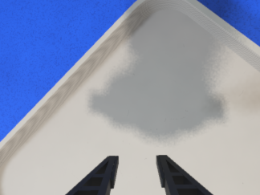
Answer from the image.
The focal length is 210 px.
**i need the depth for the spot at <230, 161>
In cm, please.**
Roughly 16.5 cm from the viewpoint.

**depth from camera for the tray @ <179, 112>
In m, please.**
Its depth is about 0.182 m.

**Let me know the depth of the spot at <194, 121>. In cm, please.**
Estimated at 17.7 cm.

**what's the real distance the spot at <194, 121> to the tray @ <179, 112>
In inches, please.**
Somewhere around 0.6 in.

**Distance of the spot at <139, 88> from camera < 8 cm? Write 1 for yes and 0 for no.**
0

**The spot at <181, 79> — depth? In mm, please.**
Approximately 186 mm.

